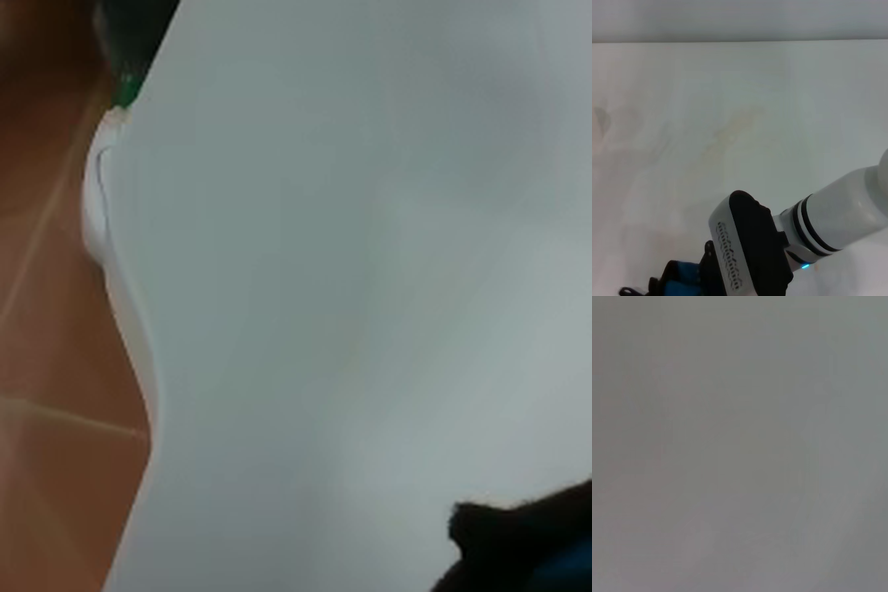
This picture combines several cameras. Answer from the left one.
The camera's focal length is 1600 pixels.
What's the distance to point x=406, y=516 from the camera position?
24.5 centimetres
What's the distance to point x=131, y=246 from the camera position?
27.0 centimetres
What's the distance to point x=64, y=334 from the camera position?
117.7 centimetres
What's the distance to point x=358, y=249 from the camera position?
27.7 centimetres
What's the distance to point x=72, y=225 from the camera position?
125.1 centimetres
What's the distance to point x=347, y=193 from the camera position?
28.4 centimetres
